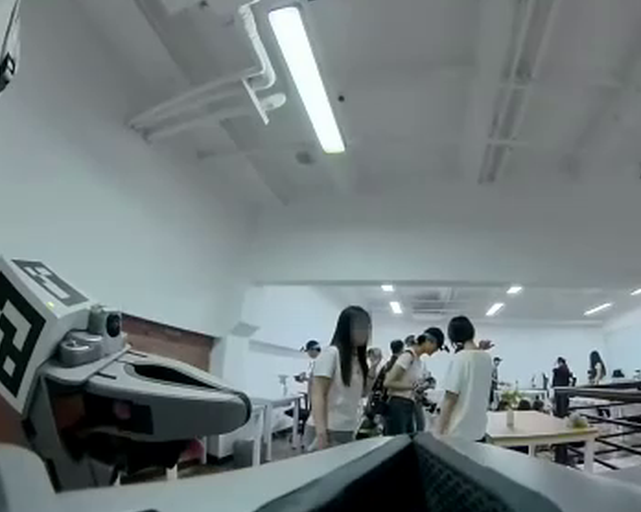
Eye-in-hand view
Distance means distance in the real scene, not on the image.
what is distance between the spot at (630, 271) and the spot at (249, 175)
Roughly 4.85 m
what is distance between the spot at (409, 161) and the spot at (535, 378)
Roughly 4.72 m
what is distance between the spot at (557, 105) and the spot at (481, 240)
Roughly 1.67 m
Which has the larger distance to the camera, the spot at (249, 175) or the spot at (557, 105)?
The spot at (249, 175)
Depth of the spot at (535, 378) from the viewer?
Roughly 3.92 m
